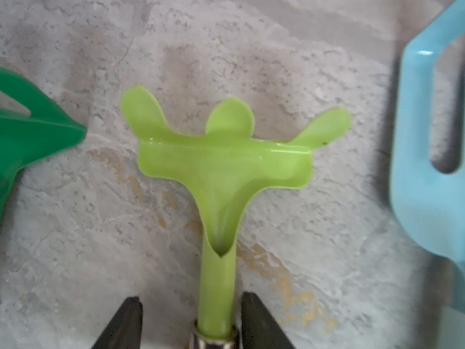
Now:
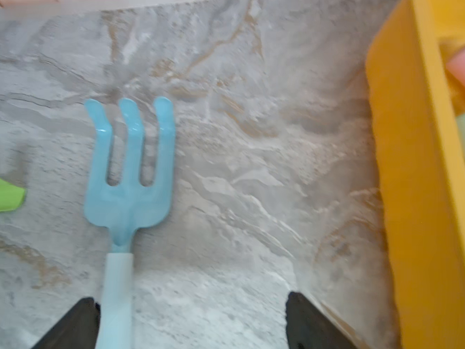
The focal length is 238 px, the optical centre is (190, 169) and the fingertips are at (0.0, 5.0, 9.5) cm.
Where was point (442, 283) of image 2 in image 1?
out of view
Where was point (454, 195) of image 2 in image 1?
out of view
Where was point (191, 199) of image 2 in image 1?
out of view
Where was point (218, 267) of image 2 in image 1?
out of view
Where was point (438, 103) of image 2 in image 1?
out of view
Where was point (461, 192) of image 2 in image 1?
out of view
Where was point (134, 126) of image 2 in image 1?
out of view
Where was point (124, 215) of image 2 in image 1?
out of view
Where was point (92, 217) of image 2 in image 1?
[413, 234]
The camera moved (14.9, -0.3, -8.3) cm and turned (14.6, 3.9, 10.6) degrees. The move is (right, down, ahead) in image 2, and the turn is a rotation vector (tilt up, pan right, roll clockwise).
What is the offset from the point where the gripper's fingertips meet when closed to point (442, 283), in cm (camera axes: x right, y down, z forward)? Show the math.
Match in image 1: out of view, so can't triangulate
Depth by eye ≈ 10.7 cm
Right of the camera ≈ 11.4 cm
Down from the camera ≈ 4.8 cm
From the fingertips = (right, down, depth) - fingertips = (11.4, 4.8, 10.7) - (0.0, 5.0, 9.5) = (11.4, -0.2, 1.2) cm
Would closing now pinch that exact spot? no
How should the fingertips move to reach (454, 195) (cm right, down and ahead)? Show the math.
Match in image 1: out of view, so can't triangulate
Depth by eye ≈ 10.0 cm
Right of the camera = (x - centre x) * depth / focal length = (454 - 190) * 10.0 / 238 = 11.1 cm
Down from the camera = (y - centre y) * depth / focal length = (195 - 169) * 10.0 / 238 = 1.1 cm
From the fingertips = (right, down, depth) - fingertips = (11.1, 1.1, 10.0) - (0.0, 5.0, 9.5) = (11.1, -3.9, 0.5) cm
Would closing now pinch that exact spot? no
